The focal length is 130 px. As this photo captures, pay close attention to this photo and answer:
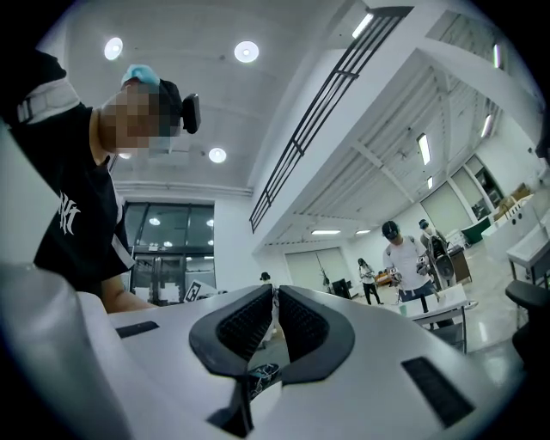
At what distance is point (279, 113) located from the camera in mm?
2667

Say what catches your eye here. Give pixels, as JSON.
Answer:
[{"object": "teal cap", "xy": [142, 76]}]

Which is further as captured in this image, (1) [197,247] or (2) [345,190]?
(1) [197,247]

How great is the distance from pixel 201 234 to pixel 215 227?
1.666 ft

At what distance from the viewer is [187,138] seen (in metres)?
2.88

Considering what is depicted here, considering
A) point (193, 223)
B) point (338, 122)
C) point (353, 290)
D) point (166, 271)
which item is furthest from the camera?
point (353, 290)

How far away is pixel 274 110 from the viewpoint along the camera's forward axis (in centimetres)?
300.6

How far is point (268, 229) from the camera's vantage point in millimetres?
2853

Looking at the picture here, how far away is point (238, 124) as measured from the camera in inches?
125.74

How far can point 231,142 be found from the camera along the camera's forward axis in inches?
142.09

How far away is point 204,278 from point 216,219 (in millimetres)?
1839

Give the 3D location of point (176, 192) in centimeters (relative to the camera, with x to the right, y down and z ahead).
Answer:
(-335.5, -103.4, 371.1)

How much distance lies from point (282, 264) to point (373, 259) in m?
4.26

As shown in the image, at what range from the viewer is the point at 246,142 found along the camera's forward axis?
12.198 feet

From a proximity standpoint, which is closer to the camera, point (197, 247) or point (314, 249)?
point (197, 247)

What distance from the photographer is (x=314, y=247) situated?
515.2cm

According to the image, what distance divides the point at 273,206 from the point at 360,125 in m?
1.99

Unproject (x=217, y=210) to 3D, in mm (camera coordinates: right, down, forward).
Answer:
(-1983, -457, 4194)
